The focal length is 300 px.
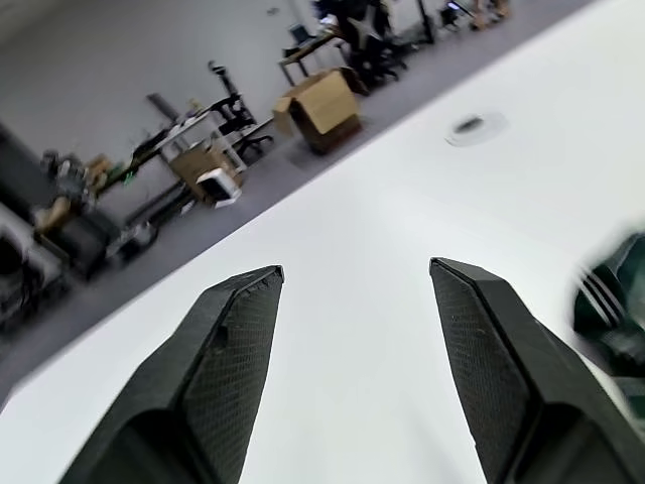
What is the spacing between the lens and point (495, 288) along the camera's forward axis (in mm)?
69

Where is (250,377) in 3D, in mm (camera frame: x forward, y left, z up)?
(76, 21, -30)

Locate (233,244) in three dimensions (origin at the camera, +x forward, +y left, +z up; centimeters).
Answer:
(47.4, 15.7, 2.3)

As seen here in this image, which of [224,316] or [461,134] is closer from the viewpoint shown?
[224,316]

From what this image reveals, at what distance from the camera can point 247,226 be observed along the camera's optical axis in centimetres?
49.7

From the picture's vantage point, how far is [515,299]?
0.066 meters

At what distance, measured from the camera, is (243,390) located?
0.235 ft

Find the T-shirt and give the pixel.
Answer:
(615, 314)

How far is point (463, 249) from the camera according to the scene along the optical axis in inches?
9.84

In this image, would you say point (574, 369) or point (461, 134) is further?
point (461, 134)

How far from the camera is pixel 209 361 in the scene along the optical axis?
0.190 ft

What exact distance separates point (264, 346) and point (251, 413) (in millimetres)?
18

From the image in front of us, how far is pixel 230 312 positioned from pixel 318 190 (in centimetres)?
41.6

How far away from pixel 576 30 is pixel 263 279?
2.054 feet

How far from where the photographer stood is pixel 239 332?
0.071m

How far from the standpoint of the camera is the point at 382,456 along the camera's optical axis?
0.556ft
